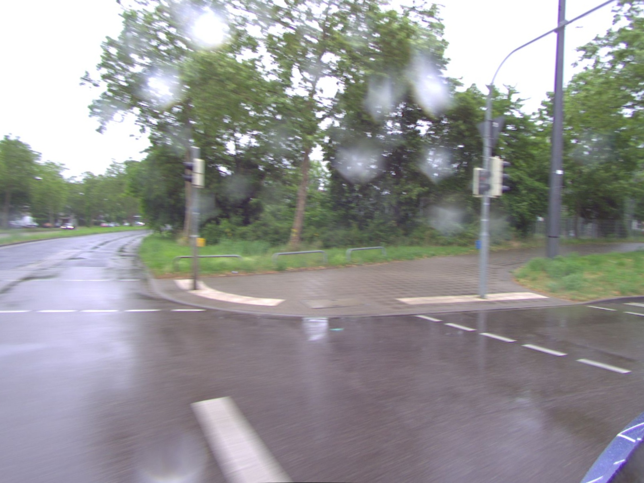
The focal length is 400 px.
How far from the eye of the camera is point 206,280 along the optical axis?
10884 mm

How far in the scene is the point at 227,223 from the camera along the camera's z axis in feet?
81.4

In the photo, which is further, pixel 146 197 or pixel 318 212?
pixel 146 197

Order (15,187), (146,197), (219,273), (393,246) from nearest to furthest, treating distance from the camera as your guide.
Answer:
(219,273) < (393,246) < (146,197) < (15,187)

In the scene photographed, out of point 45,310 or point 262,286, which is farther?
point 262,286

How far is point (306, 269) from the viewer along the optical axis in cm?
1253

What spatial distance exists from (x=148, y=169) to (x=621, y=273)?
91.2 ft

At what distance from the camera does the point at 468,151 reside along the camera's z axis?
2187cm

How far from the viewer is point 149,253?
13.9 m

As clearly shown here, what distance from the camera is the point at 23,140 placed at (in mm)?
59808

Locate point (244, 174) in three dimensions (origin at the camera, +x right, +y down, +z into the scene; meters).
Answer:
(-5.99, -5.02, 30.64)

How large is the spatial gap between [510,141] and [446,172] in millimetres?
5535

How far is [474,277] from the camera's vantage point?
11.7 m

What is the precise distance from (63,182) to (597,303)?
293ft

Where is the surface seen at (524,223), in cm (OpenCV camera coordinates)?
(1195, -103, 2397)

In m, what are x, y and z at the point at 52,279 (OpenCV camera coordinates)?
(-7.05, 0.94, 10.24)

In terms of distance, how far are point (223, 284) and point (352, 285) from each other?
3.21 meters

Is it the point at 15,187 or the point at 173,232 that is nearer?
the point at 173,232

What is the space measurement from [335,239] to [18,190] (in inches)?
2535

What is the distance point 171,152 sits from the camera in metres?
27.4

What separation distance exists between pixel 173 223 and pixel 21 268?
21221 millimetres

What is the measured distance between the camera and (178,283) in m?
10.00

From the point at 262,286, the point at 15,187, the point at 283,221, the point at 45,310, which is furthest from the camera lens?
the point at 15,187
